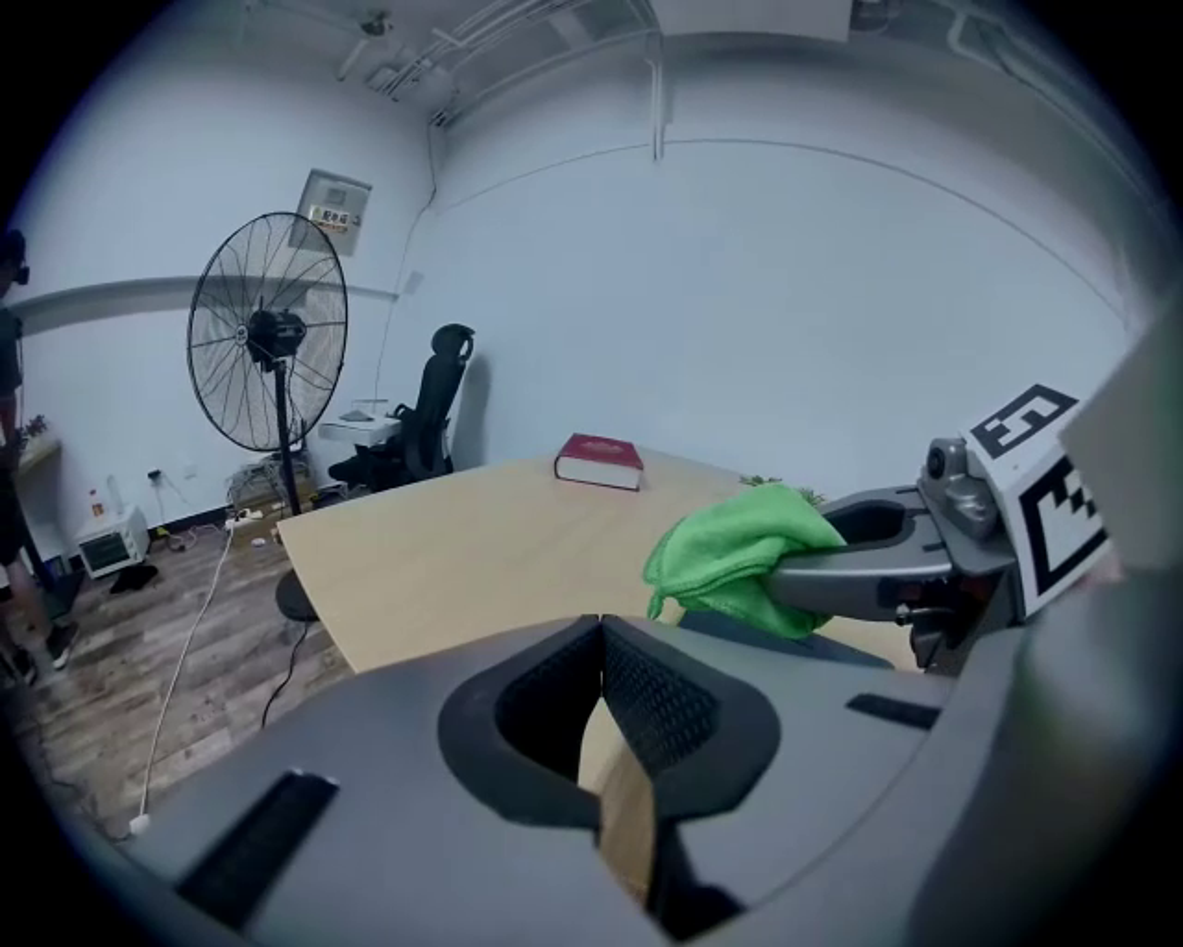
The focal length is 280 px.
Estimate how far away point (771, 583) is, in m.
0.133
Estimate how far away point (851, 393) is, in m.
0.737
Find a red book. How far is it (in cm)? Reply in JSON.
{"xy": [605, 461], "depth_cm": 55.6}
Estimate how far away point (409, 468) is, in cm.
118.4
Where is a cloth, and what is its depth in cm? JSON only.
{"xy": [712, 561], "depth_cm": 14.4}
